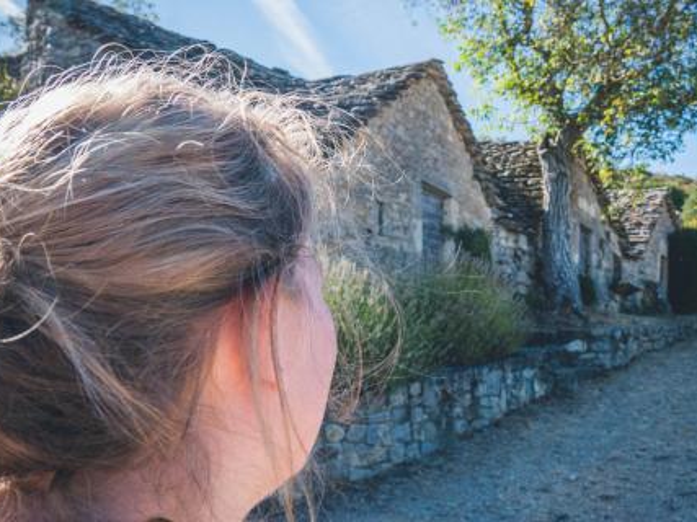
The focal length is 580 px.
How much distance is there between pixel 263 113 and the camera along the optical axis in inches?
47.7

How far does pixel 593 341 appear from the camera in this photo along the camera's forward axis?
29.7 ft

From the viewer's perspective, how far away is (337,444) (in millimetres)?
4800

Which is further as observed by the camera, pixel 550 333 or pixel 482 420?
pixel 550 333

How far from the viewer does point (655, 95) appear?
32.9ft

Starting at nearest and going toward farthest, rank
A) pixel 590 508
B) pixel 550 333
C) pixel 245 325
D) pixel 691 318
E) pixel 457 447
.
1. pixel 245 325
2. pixel 590 508
3. pixel 457 447
4. pixel 550 333
5. pixel 691 318

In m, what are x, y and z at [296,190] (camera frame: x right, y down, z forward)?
(-0.09, -0.12, 1.01)

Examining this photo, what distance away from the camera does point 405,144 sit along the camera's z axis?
33.0 feet

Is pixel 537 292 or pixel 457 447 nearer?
pixel 457 447

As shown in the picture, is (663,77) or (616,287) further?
(616,287)

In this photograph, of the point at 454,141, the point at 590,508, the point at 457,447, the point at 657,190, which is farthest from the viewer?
the point at 657,190

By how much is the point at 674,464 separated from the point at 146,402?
5.77 m

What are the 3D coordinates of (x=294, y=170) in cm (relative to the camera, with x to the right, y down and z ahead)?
(-9, -16, 102)

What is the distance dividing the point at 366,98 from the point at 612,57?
524 centimetres

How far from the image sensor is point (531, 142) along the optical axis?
644 inches

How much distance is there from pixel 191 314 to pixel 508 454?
18.3 feet

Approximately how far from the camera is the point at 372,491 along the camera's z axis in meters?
4.82

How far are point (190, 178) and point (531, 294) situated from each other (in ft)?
41.3

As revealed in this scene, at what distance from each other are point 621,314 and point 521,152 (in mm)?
5259

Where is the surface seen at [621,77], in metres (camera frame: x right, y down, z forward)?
(5.22, -3.52, 10.65)

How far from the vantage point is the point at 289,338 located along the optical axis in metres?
0.99

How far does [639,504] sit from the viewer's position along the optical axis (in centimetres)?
440

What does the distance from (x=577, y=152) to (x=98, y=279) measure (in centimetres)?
1333
